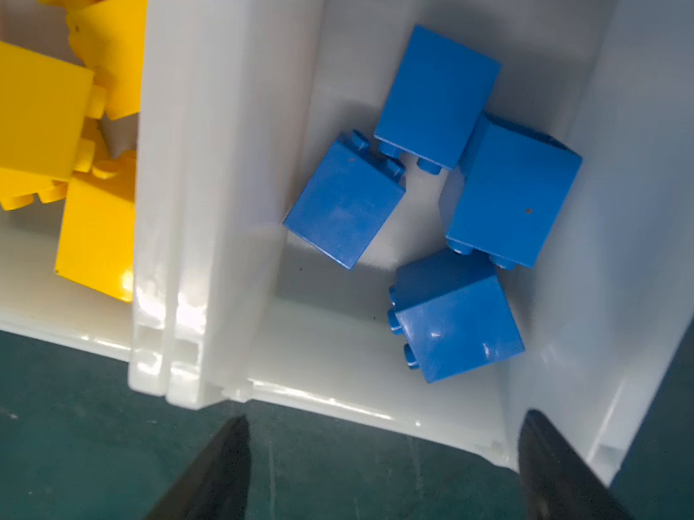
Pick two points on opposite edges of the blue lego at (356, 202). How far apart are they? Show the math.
True size ~ 3.1 cm
Edge pixels: (313, 173), (384, 221)
Size in the image = sqrt((384 - 313)**2 + (221 - 173)**2) = 86 px
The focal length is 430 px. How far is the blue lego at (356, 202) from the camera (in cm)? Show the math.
Depth = focal length * true size / size in the image = 430 * 3.1 / 86 = 15.5 cm
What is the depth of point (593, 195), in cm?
13.5
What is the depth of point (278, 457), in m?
0.224
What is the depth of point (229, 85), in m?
0.090
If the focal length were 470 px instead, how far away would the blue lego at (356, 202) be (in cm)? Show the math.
Depth = focal length * true size / size in the image = 470 * 3.1 / 86 = 16.9 cm
